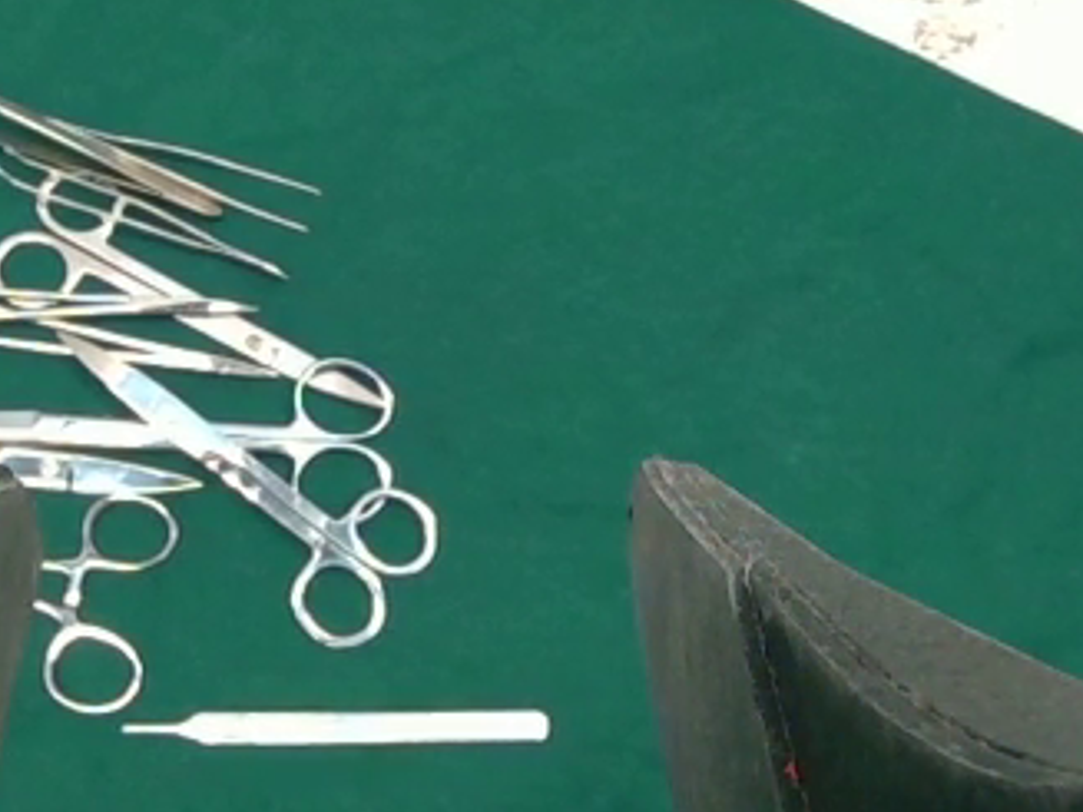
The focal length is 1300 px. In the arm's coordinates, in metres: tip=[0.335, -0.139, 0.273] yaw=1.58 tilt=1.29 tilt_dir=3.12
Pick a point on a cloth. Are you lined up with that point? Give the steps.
Cloth: pixel (640, 207)
Where the gripper would land if it went straight down: (258, 737)
Gap right in the picture ≈ 0.128 m
Gap up in the picture ≈ 0.181 m
Picture right, in the arm's axes = (cos(yaw), sin(yaw)) = (cos(1.58), sin(1.58)) = (-0.009, 1.000)
Picture up, in the arm's axes = (-sin(yaw), cos(yaw)) = (-1.000, -0.009)
Move = gap right * picture right + gap up * picture up = 0.128 * (-0.009, 1.000) + 0.181 * (-1.000, -0.009) = (-0.182, 0.126) m
New position = tip + move = (0.335, -0.139) + (-0.182, 0.126) = (0.153, -0.013) m
Distance to move = sqrt((-0.182)^2 + 0.126^2) = 0.221 m
Lined up (within 0.02 m)? 0.221 >= 0.02, so no
